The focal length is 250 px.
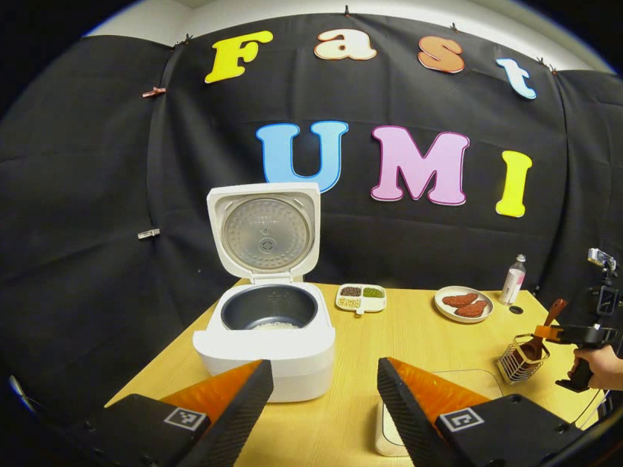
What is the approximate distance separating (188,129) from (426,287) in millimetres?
1189

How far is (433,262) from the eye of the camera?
2.703 ft

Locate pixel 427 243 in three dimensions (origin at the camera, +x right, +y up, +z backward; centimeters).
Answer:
(42.5, -3.3, -81.8)

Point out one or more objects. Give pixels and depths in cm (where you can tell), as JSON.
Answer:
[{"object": "wire chopstick holder", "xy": [518, 360]}, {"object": "white rice cooker", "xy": [268, 338], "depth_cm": 32.7}, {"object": "white rice container", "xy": [386, 433]}]

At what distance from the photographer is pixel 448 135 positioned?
697 millimetres

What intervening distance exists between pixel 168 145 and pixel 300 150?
564mm

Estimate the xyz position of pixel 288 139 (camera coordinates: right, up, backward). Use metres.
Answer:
(-0.085, 0.389, -0.824)

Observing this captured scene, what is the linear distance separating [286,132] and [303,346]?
2.592ft

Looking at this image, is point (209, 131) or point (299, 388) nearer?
point (299, 388)

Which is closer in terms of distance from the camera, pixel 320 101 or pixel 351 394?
pixel 351 394

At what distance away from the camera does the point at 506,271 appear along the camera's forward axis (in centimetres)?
75.2

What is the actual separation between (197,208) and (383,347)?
2.880 feet

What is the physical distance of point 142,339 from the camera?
777 mm

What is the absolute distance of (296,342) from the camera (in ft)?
1.049

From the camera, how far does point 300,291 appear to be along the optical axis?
54.2 centimetres

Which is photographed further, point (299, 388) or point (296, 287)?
point (296, 287)

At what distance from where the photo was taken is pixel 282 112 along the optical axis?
2.615 feet

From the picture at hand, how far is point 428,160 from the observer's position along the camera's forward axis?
74.6 centimetres
